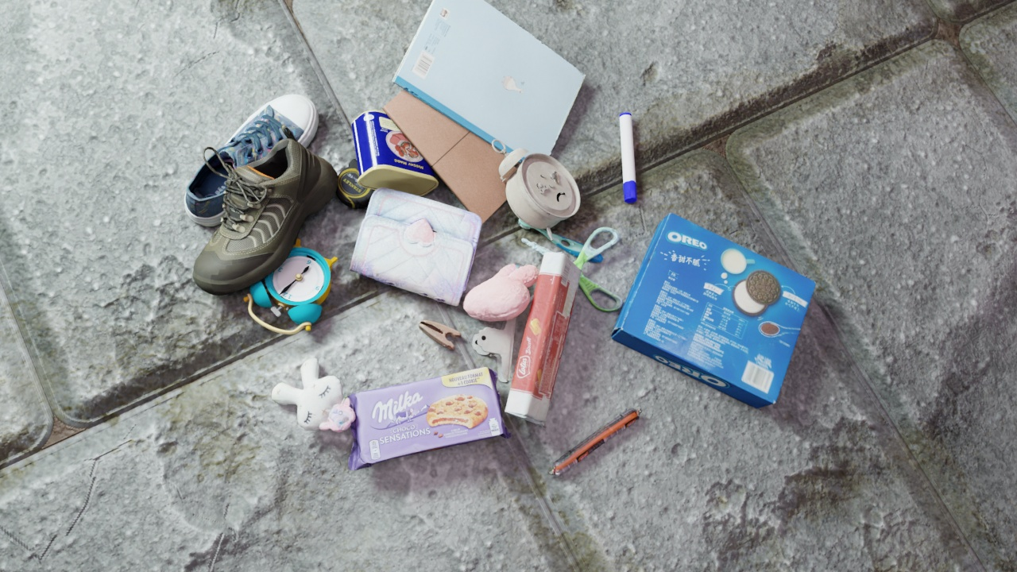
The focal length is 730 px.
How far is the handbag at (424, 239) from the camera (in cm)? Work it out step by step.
Opposite edges: (360, 227), (473, 262)
Physical size ≈ 16.2 cm
Apparent size = √((473 − 360)² + (262 − 227)²) = 118 px
Distance from the camera = focal length × physical size ÷ apparent size = 730 × 16.2 ÷ 118 = 100.2 cm
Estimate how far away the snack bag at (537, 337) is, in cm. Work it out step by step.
Opposite edges: (564, 252), (523, 418)
Physical size ≈ 22.7 cm
Apparent size = √((564 − 523)² + (418 − 252)²) = 171 px
Distance from the camera = focal length × physical size ÷ apparent size = 730 × 22.7 ÷ 171 = 96.9 cm
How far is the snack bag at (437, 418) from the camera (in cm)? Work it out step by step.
Opposite edges: (352, 432), (499, 399)
Physical size ≈ 19.5 cm
Apparent size = √((499 − 352)² + (432 − 399)²) = 151 px
Distance from the camera = focal length × physical size ÷ apparent size = 730 × 19.5 ÷ 151 = 94.3 cm
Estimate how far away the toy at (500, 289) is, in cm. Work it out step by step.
Opposite edges: (470, 316), (538, 270)
Physical size ≈ 11.2 cm
Apparent size = √((538 − 470)² + (316 − 270)²) = 82 px
Distance from the camera = focal length × physical size ÷ apparent size = 730 × 11.2 ÷ 82 = 99.7 cm
